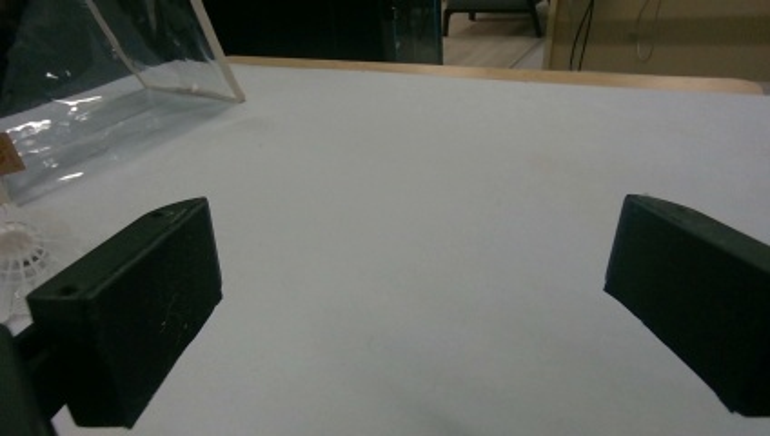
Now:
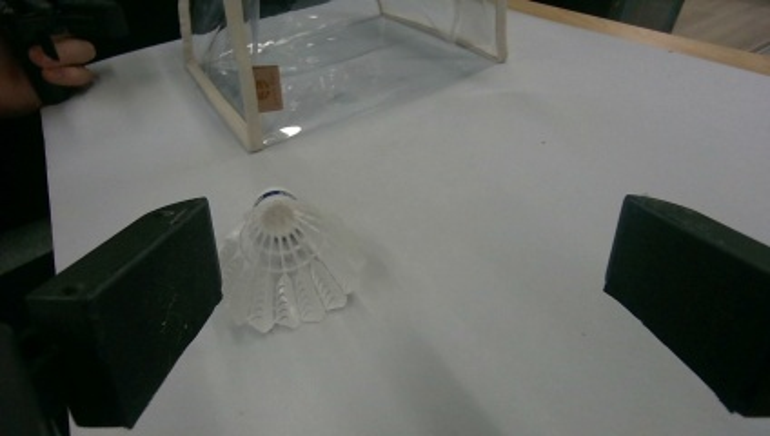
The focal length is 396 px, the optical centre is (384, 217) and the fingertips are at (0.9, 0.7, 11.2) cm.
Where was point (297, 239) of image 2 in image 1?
[40, 257]
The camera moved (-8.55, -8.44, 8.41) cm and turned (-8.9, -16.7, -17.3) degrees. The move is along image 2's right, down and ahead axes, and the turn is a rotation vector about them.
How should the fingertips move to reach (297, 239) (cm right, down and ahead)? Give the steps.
Match in image 1: (40, 257)
Lens distortion: small
With the camera's turn undone = (40, 257) rotated by (8.9, 16.7, 17.3) degrees = (212, 122)
Parallax in y = 122 − 239 = -117 px
Pixels from centre = 122 − 217 = -95 px
Depth = (focal length × move down − pixels from centre × move ahead) / parallax = (396 × (-8.44) − (-95) × 8.41) / (-117) = (-3342.24 − (-798.95)) / (-117) = -2543.29 / (-117) = 21.7 cm
Right of the camera = (x − centre x) × depth / focal length = (297 − 384) × 21.7 / 396 = -4.8 cm
Down from the camera = (y − centre y) × depth / focal length = (239 − 217) × 21.7 / 396 = 1.2 cm
Offset = (right, down, depth) − fingertips = (-4.8, 1.2, 21.7) − (0.9, 0.7, 11.2) = (-5.7, 0.5, 10.5) cm
If I closed now, would that point be between the fingertips? no
